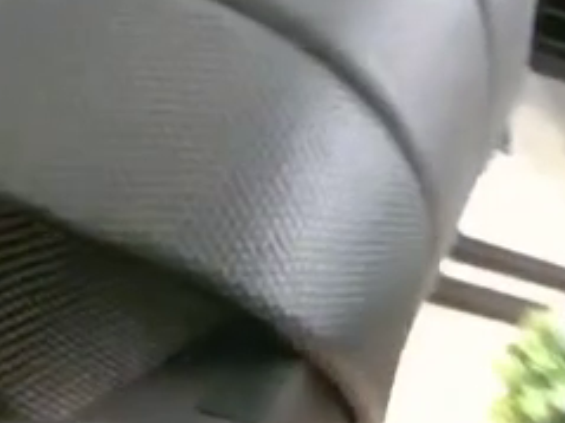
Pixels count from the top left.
**Question:** If I'm looking through this camera, how far away is the ribbed strap at (242, 15)?
[1] 37 millimeters
[2] 76 millimeters
[3] 152 millimeters
**Answer:** 2

**Question:** For this image, determine the depth of the spot at pixel (223, 232).
[1] 128 millimeters
[2] 238 millimeters
[3] 69 millimeters
**Answer:** 3

**Question:** how far is it the ribbed strap at (242, 15) to the spot at pixel (287, 374)
[1] 8 millimeters
[2] 71 millimeters
[3] 16 millimeters
[4] 34 millimeters
**Answer:** 4

**Question:** Distance from the spot at pixel (223, 232) to the spot at pixel (537, 145)?
[1] 7881 millimeters
[2] 4650 millimeters
[3] 2744 millimeters
**Answer:** 3

